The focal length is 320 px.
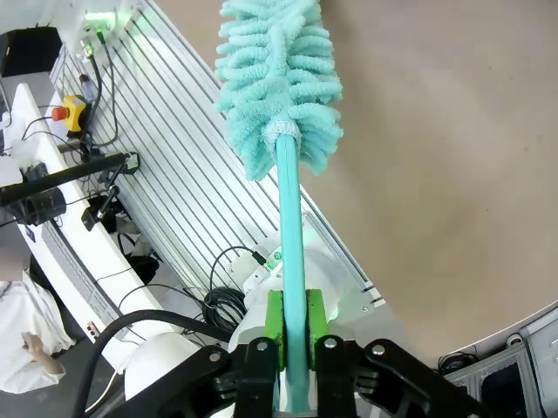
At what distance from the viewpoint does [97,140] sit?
0.733 metres

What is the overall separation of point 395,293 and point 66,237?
866mm

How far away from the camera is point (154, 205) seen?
2.374 feet

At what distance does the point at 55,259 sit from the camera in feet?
2.763

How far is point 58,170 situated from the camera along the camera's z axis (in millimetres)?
693

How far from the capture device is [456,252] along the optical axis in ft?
1.166

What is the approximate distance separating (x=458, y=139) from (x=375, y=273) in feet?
0.680

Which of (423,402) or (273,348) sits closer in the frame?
(423,402)

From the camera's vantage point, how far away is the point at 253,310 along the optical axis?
0.470 m

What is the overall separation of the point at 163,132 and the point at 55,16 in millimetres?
379

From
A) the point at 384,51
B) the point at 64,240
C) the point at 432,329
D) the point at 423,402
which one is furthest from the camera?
the point at 64,240

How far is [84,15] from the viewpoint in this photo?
0.494m

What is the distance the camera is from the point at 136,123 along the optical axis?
0.658 m

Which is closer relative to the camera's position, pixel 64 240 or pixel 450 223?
pixel 450 223

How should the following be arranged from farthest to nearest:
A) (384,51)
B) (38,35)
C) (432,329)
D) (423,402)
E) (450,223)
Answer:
(38,35) → (432,329) → (450,223) → (384,51) → (423,402)

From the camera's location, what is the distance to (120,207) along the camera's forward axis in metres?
0.781

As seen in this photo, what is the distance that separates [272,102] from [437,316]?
0.395 m

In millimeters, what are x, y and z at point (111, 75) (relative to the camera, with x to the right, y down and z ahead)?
(-405, -342, 637)

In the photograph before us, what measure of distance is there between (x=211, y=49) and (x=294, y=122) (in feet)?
1.055

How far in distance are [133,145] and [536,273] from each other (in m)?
0.819

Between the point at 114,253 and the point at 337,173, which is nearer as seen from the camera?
the point at 337,173

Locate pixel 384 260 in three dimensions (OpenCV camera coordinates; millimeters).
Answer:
(141, 60, 400)

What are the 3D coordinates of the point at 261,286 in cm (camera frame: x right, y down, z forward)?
(-2.8, 12.5, 54.6)
